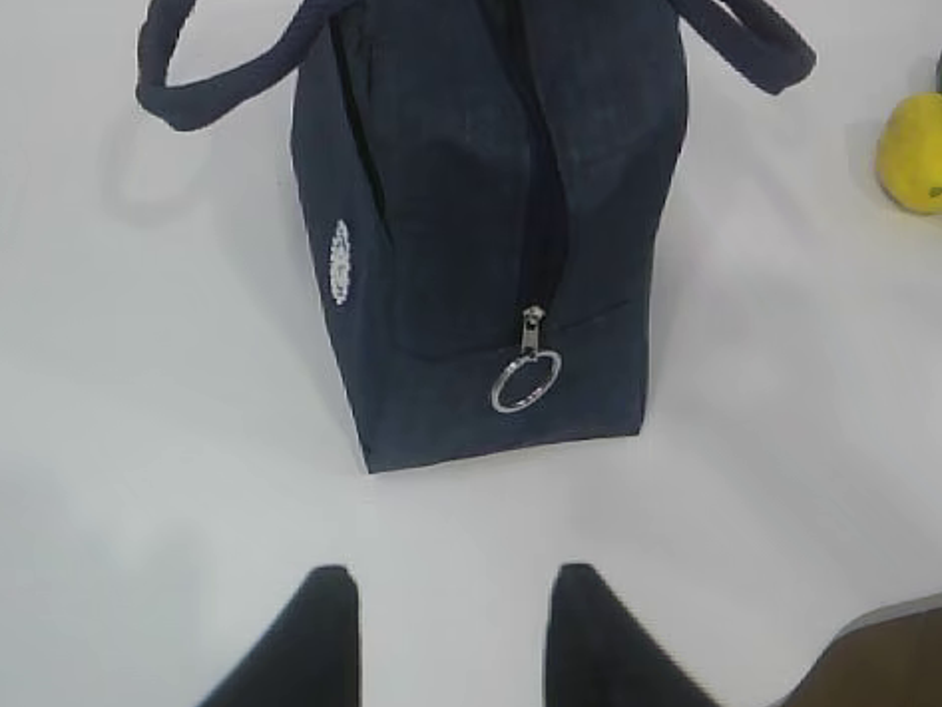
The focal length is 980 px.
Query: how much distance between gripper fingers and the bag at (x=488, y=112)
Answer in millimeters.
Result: Roughly 211 millimeters.
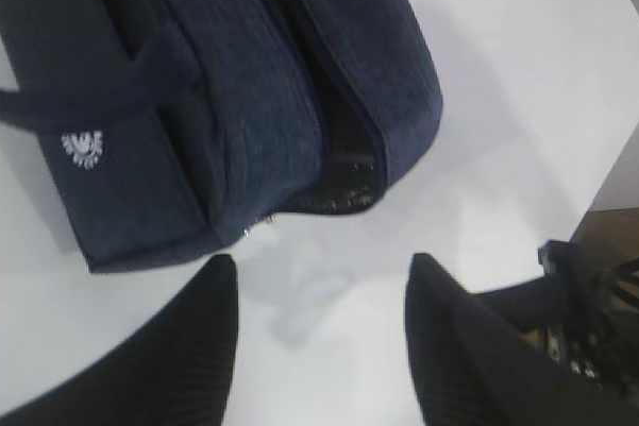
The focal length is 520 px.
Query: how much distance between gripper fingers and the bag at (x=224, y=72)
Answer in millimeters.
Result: Roughly 93 millimeters.
